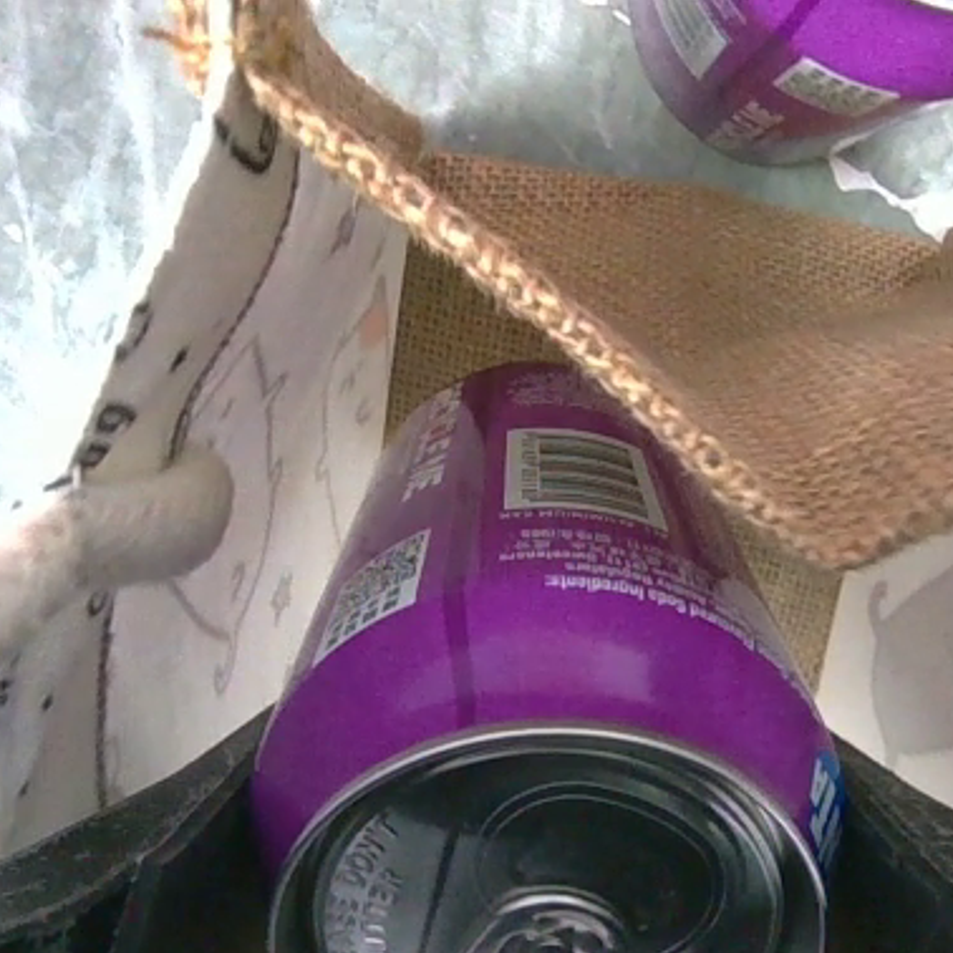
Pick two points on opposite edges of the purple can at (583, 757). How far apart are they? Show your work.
Actual size ≈ 5.7 cm
Edge pixels: (271, 722), (834, 786)
Size in pixels = √((834 - 271)² + (786 - 722)²) = 567 px
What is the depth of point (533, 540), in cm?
10.0
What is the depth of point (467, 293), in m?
0.217
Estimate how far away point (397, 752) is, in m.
0.085
